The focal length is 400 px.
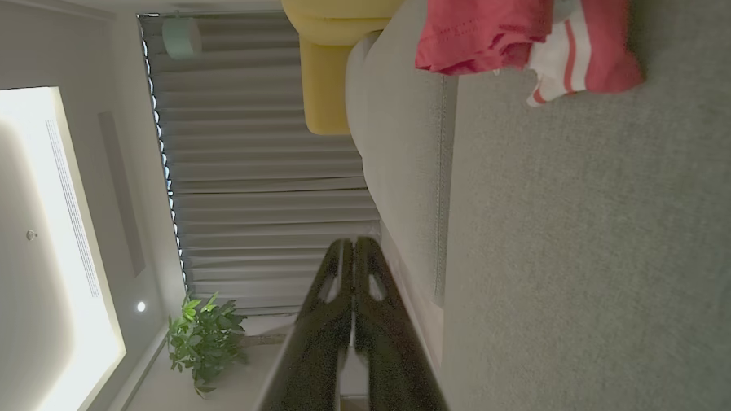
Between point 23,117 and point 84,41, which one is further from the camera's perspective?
point 84,41

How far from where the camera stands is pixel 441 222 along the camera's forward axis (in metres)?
0.607

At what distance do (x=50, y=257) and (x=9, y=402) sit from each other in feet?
3.143

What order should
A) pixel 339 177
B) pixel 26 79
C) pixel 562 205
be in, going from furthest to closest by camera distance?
pixel 339 177 > pixel 26 79 > pixel 562 205

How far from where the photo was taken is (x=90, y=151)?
305.7 cm

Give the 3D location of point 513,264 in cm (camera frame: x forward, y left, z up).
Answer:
(24.1, -8.8, -3.5)

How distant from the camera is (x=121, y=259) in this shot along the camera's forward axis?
11.393 ft

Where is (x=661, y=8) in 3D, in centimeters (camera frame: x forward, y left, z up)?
(13.7, -9.9, 6.6)

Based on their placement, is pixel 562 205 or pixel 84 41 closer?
pixel 562 205

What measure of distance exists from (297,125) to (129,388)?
2689 mm

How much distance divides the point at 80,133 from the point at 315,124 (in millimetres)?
1788

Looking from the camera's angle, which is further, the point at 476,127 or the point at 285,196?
the point at 285,196

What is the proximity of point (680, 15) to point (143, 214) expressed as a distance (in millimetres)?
4333

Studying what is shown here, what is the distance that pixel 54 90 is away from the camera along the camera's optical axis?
2616mm

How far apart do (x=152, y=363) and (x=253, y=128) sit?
2.362 meters

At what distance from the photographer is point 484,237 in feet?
0.940

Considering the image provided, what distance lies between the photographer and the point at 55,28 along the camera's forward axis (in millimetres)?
2651

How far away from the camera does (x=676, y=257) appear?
0.133 m

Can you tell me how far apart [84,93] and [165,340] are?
243.4cm

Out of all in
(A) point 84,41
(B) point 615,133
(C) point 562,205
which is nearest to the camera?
(B) point 615,133

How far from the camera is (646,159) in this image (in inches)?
5.69

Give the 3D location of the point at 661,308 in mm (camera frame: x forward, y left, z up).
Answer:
(138, -101, -36)

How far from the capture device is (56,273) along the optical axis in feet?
9.048
